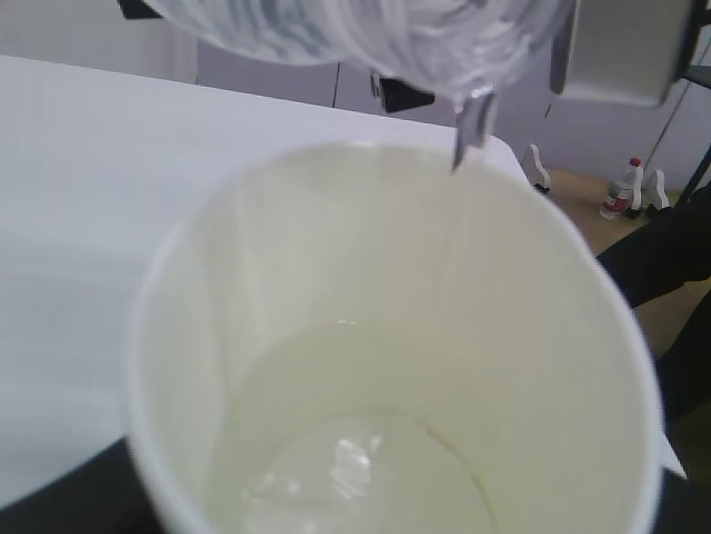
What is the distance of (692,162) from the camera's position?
78.68 inches

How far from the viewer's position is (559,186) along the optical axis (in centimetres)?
204.7

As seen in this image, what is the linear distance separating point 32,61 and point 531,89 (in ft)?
5.246

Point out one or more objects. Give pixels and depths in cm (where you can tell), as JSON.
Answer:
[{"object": "small spray bottle", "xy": [620, 196], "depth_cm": 197.2}, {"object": "cup", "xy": [367, 333]}]

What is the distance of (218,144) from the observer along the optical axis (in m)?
0.401

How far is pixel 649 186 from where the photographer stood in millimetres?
2018

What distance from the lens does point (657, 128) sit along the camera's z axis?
74.68 inches

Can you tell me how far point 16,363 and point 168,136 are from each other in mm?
220

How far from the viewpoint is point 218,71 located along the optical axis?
1.502 m

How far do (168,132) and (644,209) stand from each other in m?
2.025

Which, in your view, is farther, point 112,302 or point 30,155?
point 30,155

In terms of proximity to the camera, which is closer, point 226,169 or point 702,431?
point 226,169

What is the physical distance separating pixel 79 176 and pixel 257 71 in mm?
1261

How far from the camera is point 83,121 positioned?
0.393 meters

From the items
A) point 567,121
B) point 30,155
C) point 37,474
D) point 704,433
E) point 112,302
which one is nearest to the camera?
point 37,474

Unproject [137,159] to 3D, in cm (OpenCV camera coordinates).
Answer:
(-14.4, -5.9, 36.3)

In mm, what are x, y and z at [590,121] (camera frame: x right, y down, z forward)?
(795, -429, 1864)

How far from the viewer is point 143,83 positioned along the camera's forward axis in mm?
464
